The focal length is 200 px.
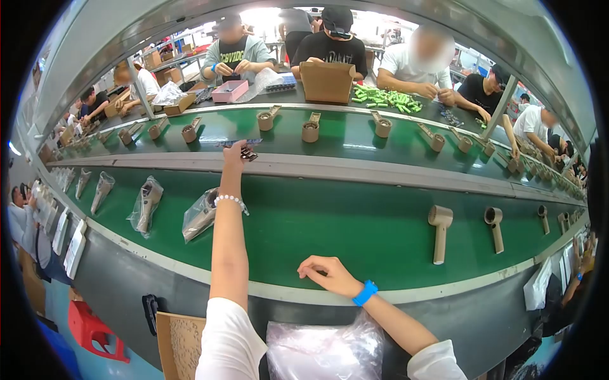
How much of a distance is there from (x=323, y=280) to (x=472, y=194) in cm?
63.3

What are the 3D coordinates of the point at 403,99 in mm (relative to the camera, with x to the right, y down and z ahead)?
(521, -471, 872)

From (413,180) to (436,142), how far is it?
0.842 ft

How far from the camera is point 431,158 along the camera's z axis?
28.54 inches

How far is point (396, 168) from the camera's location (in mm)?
574

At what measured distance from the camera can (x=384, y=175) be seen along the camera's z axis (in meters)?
0.570

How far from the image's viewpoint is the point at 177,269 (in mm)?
385

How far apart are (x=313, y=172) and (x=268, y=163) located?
0.143 m

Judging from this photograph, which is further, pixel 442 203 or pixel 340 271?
pixel 442 203

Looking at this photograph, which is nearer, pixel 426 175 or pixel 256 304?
pixel 256 304

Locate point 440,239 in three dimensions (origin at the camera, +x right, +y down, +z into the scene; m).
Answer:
(0.349, 0.134, 0.404)

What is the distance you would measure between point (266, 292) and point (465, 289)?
1.678 ft

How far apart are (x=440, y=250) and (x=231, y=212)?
497mm

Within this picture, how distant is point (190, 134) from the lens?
69.5cm

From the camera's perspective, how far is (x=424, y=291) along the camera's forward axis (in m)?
0.352

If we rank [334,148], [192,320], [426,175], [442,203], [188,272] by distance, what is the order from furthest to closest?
1. [334,148]
2. [426,175]
3. [442,203]
4. [188,272]
5. [192,320]

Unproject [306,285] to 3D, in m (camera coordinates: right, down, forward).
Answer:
(-0.001, 0.197, 0.358)

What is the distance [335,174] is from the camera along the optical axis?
1.885 feet

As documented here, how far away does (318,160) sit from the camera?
1.928 ft

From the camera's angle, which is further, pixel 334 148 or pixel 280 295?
pixel 334 148

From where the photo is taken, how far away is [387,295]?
1.117 ft

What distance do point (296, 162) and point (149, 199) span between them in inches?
19.56

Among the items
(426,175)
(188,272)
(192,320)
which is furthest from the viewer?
(426,175)
